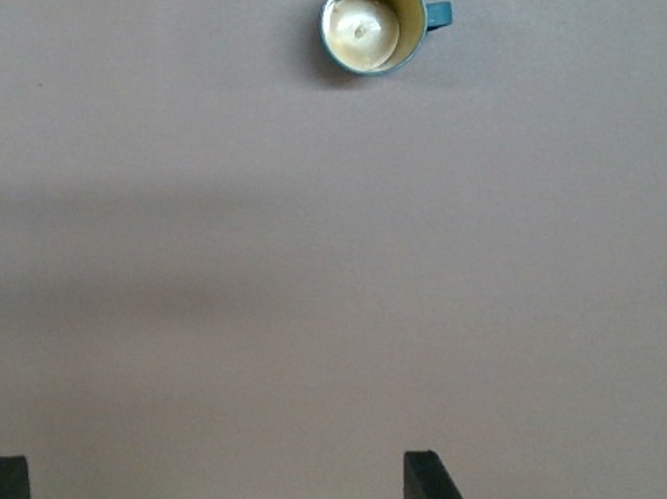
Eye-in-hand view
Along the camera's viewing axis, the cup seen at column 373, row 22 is 582 millimeters out.
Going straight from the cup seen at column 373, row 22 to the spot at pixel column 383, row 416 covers 396 millimeters.
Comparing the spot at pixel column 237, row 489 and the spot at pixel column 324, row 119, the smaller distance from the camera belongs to the spot at pixel column 324, row 119.
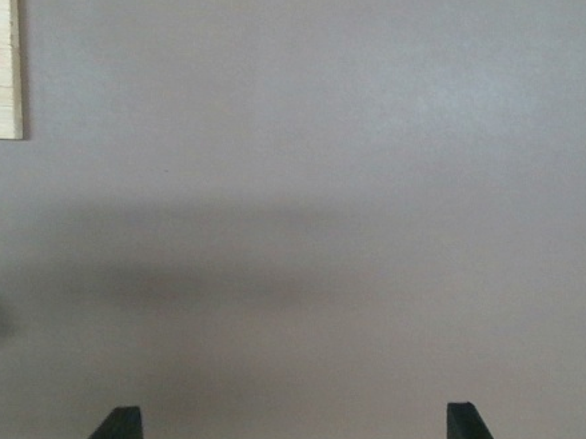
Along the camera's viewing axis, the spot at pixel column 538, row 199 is 600 millimeters out.
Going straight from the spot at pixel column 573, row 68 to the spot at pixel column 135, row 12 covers 521 millimeters.
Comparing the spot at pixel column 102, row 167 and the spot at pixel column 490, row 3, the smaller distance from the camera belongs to the spot at pixel column 490, row 3.
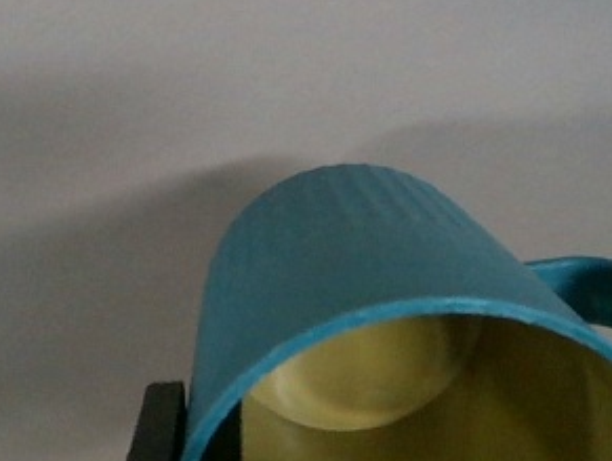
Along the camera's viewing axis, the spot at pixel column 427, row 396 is 219 millimeters out.
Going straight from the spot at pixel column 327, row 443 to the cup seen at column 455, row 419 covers 32 millimeters.
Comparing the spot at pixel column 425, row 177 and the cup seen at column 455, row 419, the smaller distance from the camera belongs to the cup seen at column 455, row 419.
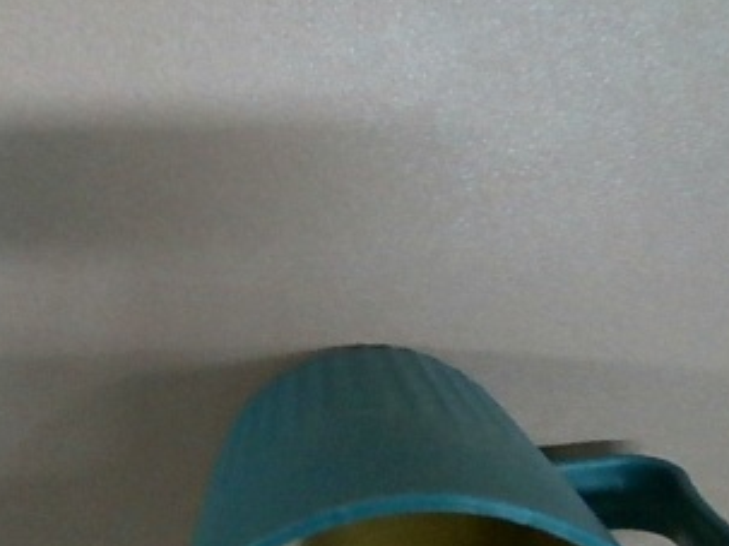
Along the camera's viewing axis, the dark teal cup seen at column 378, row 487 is 133 millimeters out.
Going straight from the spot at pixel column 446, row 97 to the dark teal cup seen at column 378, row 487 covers 101 millimeters.
